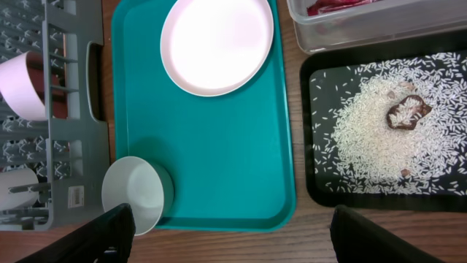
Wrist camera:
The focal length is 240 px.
* **tool tip to the small white bowl near 136,185 (centimetres):** 36.1
* **TCP correction for the black tray near 449,41 (centimetres; use signs: + is right and down):** 25.0, -5.2
* **tool tip to the teal tray near 216,139 (centimetres):** 27.7
* **forward distance from the gripper tips along the tool axis to the grey dish rack near 59,146 (centimetres):** 24.6
* **sideways move to the grey dish rack near 59,146 (centimetres; positive means right):** -26.8
* **TCP to the black tray near 449,41 along tool axis (centimetres):** 21.9
